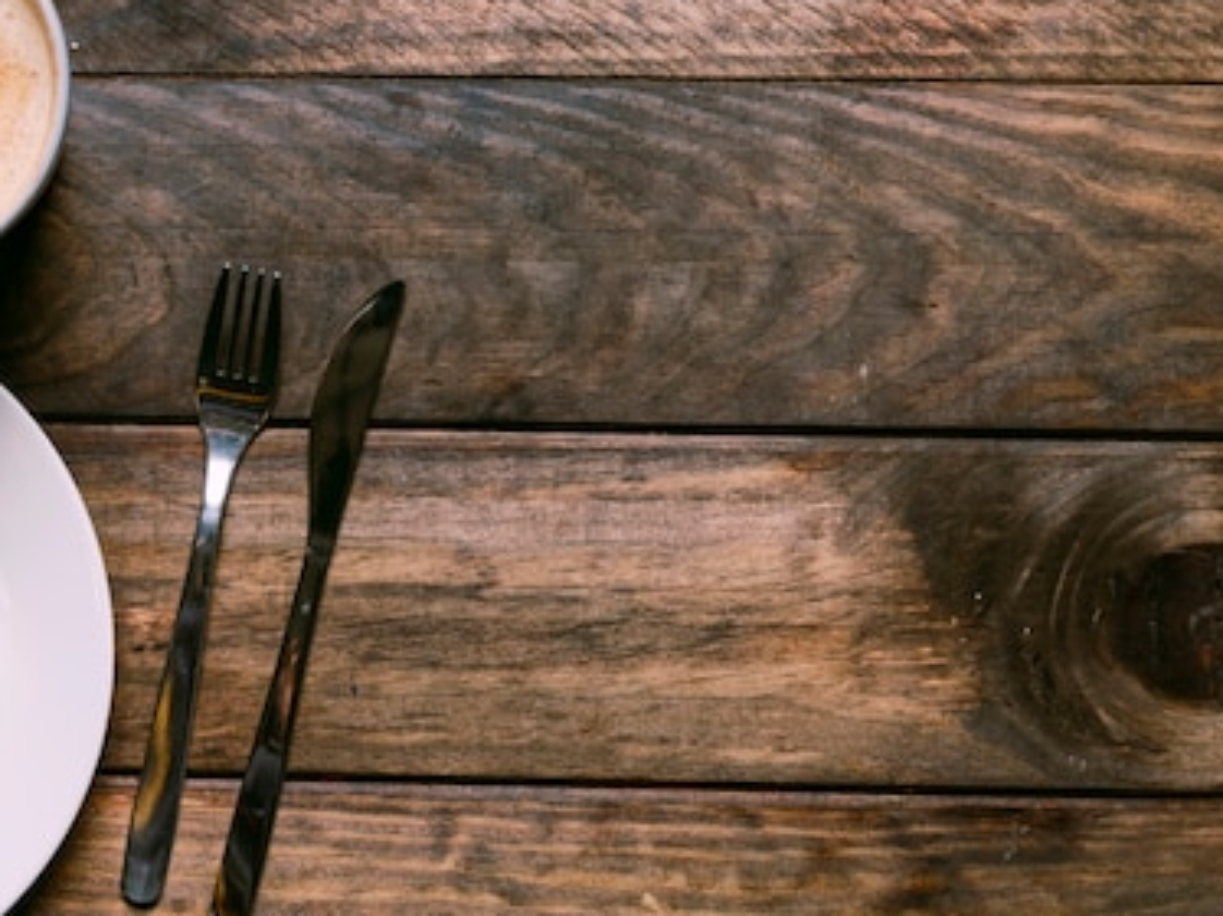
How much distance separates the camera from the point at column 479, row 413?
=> 881 millimeters
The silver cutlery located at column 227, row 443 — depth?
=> 870 millimeters
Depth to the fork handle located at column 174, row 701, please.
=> 859 millimeters
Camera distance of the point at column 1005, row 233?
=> 889 millimeters
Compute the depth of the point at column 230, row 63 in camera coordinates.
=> 885 millimeters
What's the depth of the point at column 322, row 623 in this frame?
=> 875 millimeters
